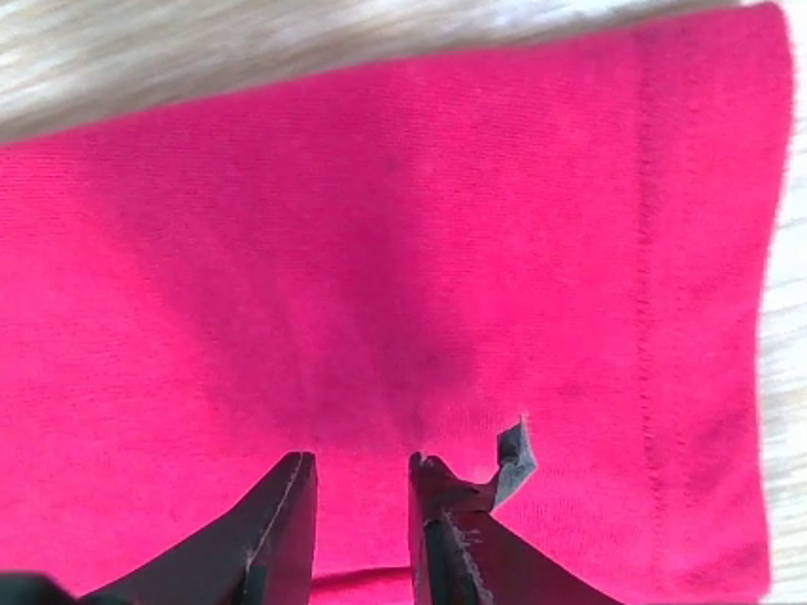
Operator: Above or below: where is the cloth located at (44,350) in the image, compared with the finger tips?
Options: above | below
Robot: above
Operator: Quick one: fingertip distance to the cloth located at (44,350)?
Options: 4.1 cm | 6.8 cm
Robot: 6.8 cm
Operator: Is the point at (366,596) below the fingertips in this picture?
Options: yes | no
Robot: yes
